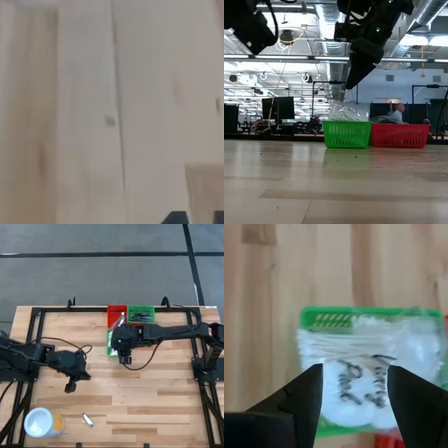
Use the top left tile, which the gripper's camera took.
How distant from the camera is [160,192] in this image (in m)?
0.282

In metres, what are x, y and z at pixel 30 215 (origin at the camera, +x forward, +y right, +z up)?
(0.269, -0.051, -0.065)

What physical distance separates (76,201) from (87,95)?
0.083 metres

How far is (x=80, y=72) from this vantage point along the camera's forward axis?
33.2cm

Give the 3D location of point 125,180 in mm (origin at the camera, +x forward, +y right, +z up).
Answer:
(285, 10, -47)

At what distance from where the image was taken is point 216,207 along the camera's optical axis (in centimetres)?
27.8

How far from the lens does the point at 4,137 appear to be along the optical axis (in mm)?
298

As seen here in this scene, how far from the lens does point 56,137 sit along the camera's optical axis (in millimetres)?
300

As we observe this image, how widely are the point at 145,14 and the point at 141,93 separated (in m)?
0.081

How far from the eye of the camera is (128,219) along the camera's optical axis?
0.888 feet

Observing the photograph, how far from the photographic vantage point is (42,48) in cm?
34.1

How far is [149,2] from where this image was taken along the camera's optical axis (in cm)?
37.7

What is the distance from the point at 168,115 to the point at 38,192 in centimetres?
11.0

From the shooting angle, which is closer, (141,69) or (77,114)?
(77,114)

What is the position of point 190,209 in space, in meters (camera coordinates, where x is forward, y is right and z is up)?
(0.277, 0.053, -0.066)

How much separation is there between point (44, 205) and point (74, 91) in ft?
0.296

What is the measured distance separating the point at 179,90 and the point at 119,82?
47mm

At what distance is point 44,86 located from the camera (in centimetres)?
32.2

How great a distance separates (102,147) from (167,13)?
0.144 m
